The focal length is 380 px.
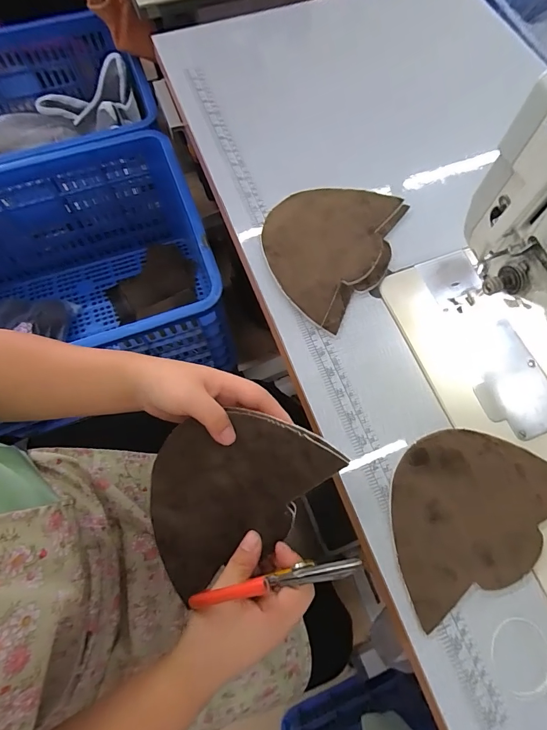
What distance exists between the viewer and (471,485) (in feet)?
1.162

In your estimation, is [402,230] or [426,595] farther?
[402,230]

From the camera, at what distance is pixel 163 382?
12.86 inches

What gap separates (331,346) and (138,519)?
0.330 metres

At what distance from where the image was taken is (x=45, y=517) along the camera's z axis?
311mm

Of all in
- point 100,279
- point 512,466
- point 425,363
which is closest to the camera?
point 512,466

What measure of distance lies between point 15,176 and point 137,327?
0.422 metres

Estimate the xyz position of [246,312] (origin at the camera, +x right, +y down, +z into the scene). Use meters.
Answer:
(-0.089, -0.177, 1.283)

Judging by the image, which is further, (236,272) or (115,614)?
(236,272)

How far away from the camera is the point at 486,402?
394 mm

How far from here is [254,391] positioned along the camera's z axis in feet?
1.141

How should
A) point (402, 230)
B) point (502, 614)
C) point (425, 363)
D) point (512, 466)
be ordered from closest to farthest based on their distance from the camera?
point (502, 614), point (512, 466), point (425, 363), point (402, 230)

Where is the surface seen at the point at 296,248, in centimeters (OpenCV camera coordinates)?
(2.7, -13.3, 43.8)

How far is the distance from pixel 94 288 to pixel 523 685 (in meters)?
0.982

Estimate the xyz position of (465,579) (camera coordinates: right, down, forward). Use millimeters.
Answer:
(164, 183, 329)

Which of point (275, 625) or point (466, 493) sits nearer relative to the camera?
point (275, 625)

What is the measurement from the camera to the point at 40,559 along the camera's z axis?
290 millimetres

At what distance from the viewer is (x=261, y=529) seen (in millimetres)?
323

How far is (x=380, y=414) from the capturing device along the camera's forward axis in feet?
1.268

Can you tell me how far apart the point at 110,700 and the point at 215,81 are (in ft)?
2.921

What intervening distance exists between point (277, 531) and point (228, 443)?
84 millimetres

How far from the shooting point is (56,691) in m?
0.341

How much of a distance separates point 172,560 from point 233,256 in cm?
99.5
